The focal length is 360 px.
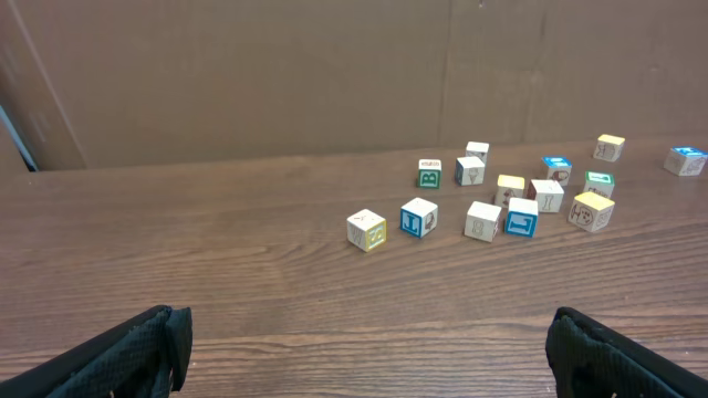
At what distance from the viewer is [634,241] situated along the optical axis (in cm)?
37.9

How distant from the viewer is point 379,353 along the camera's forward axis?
0.278 metres

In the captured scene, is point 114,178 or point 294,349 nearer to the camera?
point 294,349

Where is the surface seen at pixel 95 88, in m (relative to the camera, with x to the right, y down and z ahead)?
(-0.433, -0.185, 0.593)

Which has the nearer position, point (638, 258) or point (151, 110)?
point (638, 258)

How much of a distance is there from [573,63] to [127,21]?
691mm

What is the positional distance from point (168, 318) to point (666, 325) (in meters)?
0.365

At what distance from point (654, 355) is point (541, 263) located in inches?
12.54

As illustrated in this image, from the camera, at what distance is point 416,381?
257 mm

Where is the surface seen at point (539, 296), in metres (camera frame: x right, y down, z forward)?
(0.164, 0.087, 0.319)

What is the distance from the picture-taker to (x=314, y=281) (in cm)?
35.0

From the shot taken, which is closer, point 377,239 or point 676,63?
point 377,239

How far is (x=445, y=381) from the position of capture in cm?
25.6

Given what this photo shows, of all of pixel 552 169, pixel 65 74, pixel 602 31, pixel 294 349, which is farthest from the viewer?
pixel 65 74

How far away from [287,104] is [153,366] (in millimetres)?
554

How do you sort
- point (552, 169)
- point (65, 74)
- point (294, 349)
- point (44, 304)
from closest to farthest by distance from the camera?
point (294, 349) < point (44, 304) < point (552, 169) < point (65, 74)

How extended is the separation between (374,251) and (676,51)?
59.2 cm

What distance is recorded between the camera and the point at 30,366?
0.279 m

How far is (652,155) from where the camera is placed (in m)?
0.558

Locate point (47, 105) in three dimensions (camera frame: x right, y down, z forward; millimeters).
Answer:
(-531, -162, 612)

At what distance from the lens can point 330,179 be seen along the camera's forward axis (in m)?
0.534

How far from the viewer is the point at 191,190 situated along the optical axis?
52.6cm

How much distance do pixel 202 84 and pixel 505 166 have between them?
0.498 metres
